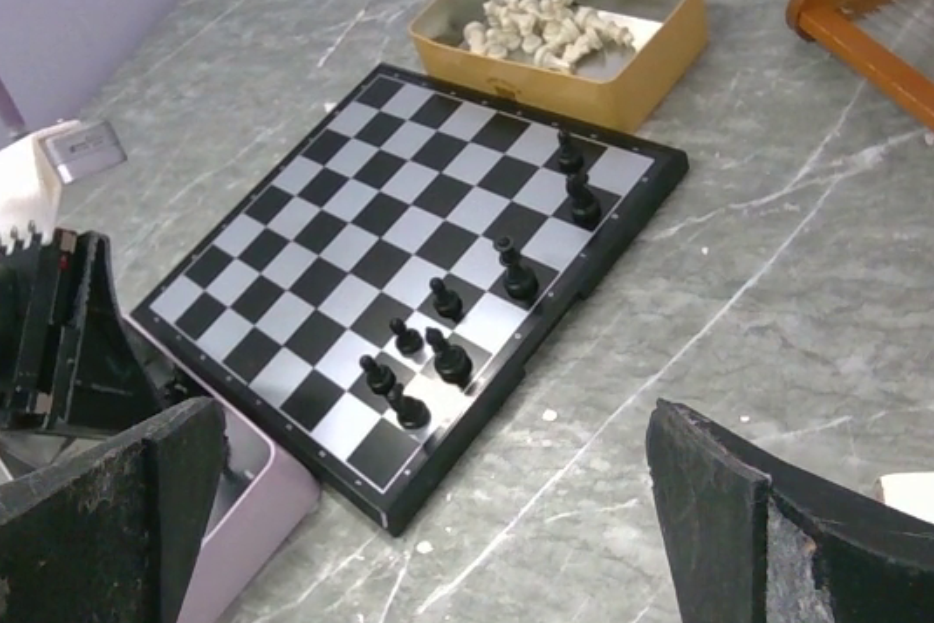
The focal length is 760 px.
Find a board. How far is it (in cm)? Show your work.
Location: (419, 175)
Opposite edges: (262, 428), (518, 105)
Size in the image = sqrt((518 - 262)**2 + (428 - 105)**2) = 412 px
Physical size ~ 27.7 cm
Distance = focal length * physical size / size in the image = 760 * 27.7 / 412 = 51.1 cm
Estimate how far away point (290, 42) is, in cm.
71.6
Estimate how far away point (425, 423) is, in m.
0.41
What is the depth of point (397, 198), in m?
0.52
